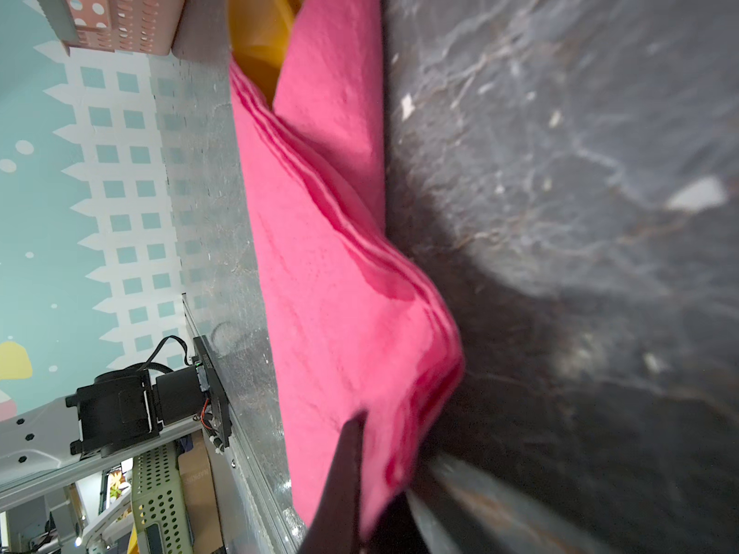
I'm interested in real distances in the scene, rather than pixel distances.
| spatial distance the spot at pixel <16, 43> to the spot at pixel <241, 407> | 66.5 centimeters. |
| z offset the spot at pixel <241, 407> from the spot at pixel <459, 466> | 22.5 centimeters. |
| the spot at pixel <726, 489> or the spot at pixel <16, 43> farther away | The spot at pixel <16, 43>. |
| the spot at pixel <161, 499> camera distance | 62.9 centimeters. |
